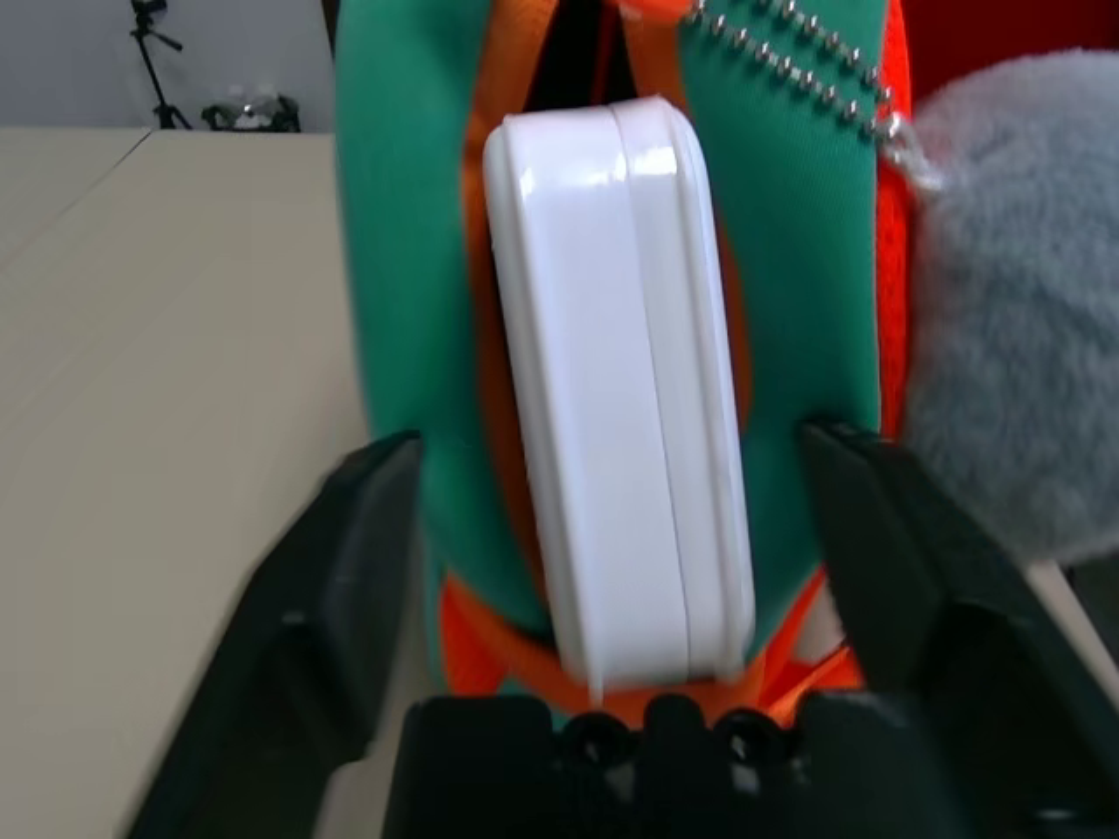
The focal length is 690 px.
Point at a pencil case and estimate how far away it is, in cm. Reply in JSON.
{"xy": [618, 376], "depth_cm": 10.5}
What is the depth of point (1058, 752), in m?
0.064
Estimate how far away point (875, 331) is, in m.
0.110
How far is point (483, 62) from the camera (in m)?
0.107
